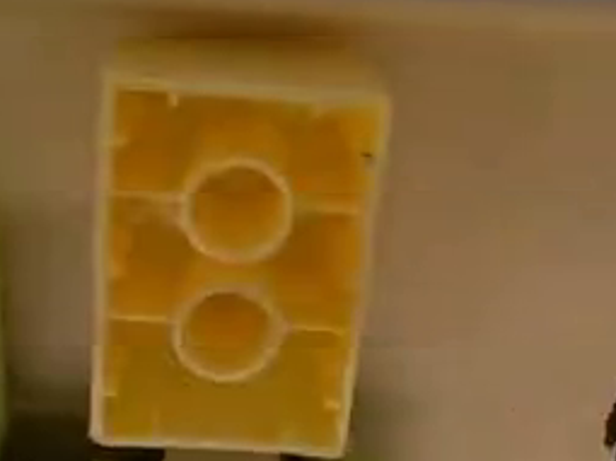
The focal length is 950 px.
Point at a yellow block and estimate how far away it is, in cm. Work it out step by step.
Pixel: (242, 148)
Opposite edges: (228, 448), (249, 43)
Apparent size = sqrt((249 - 228)^2 + (448 - 43)^2) = 406 px
Physical size ≈ 5.1 cm
Distance from the camera = focal length * physical size / apparent size = 950 * 5.1 / 406 = 11.9 cm
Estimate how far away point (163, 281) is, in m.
0.12
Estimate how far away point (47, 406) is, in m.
0.14
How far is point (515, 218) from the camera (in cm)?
13.6
